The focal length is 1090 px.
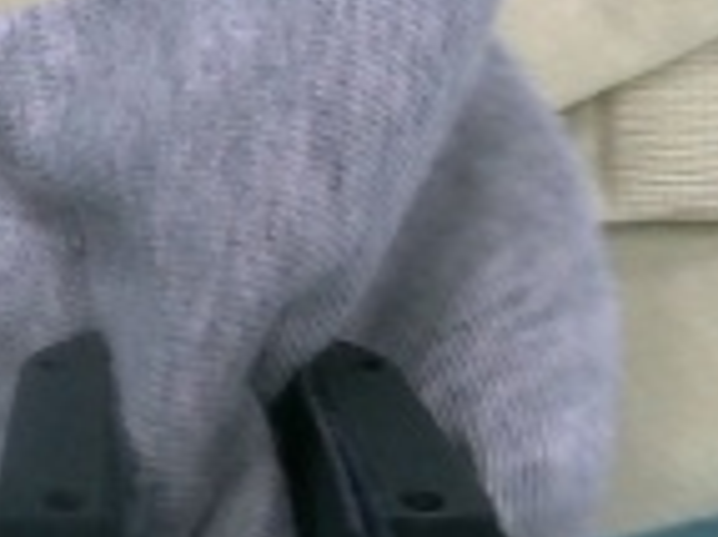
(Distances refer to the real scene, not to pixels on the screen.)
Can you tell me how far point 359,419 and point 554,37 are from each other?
0.06 m

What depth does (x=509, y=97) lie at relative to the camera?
4.02 inches

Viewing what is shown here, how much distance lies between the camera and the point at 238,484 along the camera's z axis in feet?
0.30

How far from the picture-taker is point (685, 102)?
5.19 inches

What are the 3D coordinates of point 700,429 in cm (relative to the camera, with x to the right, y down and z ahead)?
(3.6, 1.8, 13.0)

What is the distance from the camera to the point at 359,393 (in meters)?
0.09

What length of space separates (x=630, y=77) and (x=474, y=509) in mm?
68

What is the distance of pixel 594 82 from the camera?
13.0 cm

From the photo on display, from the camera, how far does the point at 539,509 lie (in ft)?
0.31

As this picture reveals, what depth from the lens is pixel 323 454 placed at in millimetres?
87

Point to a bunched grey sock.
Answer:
(238, 228)

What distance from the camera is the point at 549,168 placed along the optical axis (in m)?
0.10

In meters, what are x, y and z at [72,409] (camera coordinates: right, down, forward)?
(-0.023, 0.011, 0.086)
